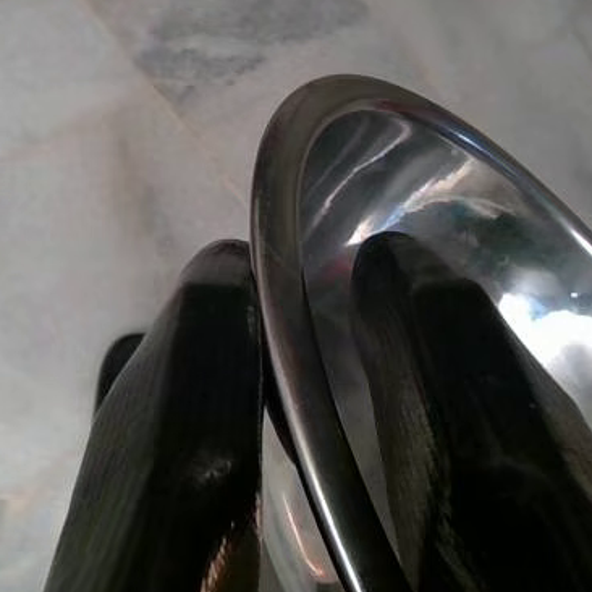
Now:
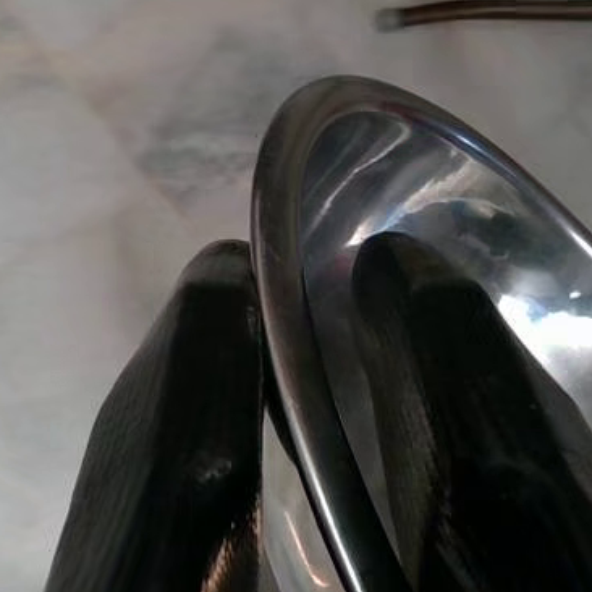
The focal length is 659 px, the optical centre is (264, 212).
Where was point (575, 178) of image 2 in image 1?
[576, 91]
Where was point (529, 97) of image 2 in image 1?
[532, 9]
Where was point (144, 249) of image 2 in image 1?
[144, 146]
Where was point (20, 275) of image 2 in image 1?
[19, 169]
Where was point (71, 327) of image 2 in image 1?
[70, 220]
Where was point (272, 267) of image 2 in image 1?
on the gripper
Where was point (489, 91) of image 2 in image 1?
[491, 2]
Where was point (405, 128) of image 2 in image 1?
on the gripper
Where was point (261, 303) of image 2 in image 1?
on the gripper
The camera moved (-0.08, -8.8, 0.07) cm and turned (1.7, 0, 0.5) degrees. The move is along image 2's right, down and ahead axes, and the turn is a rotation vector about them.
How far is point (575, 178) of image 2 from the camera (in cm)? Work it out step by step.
In image 1: (576, 91)
Lens distortion: small
Corrected for the turn = (576, 91) rotated by (-1.7, 0, -0.5) degrees = (573, 108)
Parallax in y = 108 - 178 = -70 px
Pixels from centre = 108 - 212 = -104 px
Depth = (focal length × move down - pixels from centre × move ahead) / parallax = (659 × (-8.8) - (-104) × 0.07) / (-70) = (-5799.2 - (-7.28)) / (-70) = -5791.92 / (-70) = 82.7 cm
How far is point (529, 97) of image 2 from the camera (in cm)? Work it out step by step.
In image 1: (532, 9)
Lens distortion: small
Corrected for the turn = (532, 9) rotated by (-1.7, 0, -0.5) degrees = (528, 28)
Parallax in y = 28 - 97 = -69 px
Pixels from centre = 28 - 212 = -184 px
Depth = (focal length × move down - pixels from centre × move ahead) / parallax = (659 × (-8.8) - (-184) × 0.07) / (-69) = (-5799.2 - (-12.88)) / (-69) = -5786.32 / (-69) = 83.9 cm
